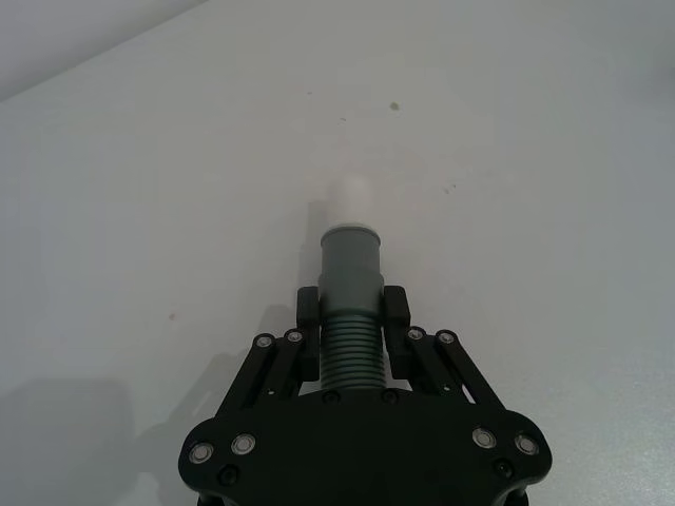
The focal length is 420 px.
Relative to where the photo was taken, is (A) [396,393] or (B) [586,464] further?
(B) [586,464]

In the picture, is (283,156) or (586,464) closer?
(586,464)

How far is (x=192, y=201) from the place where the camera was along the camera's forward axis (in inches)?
8.70

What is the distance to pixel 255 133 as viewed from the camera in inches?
9.50

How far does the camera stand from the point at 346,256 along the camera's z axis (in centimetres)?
17.0

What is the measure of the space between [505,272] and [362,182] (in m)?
0.083

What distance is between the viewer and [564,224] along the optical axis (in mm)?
212

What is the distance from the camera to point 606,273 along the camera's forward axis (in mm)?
199

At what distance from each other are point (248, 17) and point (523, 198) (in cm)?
22.9

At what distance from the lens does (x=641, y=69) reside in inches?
11.35

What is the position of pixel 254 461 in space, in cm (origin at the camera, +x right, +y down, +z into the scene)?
(-1.9, 4.7, 9.4)

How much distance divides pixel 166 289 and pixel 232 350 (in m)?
0.047

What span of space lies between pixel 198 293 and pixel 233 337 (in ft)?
0.095

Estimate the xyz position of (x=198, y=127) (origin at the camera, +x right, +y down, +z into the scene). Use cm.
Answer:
(-8.2, -7.6, 24.7)

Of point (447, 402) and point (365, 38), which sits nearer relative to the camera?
point (447, 402)

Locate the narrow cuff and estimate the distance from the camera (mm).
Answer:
(349,264), 168 mm

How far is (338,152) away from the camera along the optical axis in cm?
23.0

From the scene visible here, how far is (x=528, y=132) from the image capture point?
24.4cm
